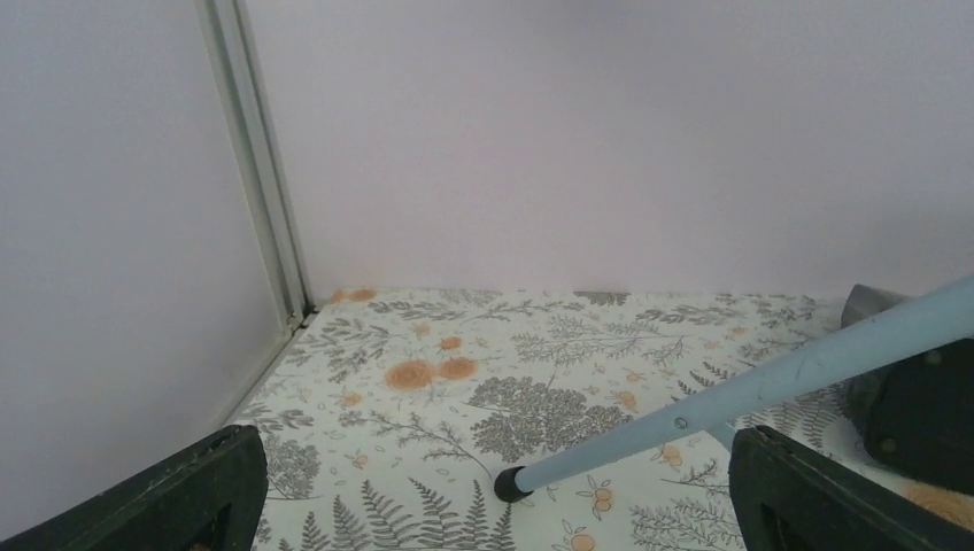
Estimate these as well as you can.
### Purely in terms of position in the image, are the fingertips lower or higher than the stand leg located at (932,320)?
Lower.

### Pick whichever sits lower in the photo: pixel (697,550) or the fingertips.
Pixel (697,550).

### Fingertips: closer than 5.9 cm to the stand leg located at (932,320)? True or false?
False.

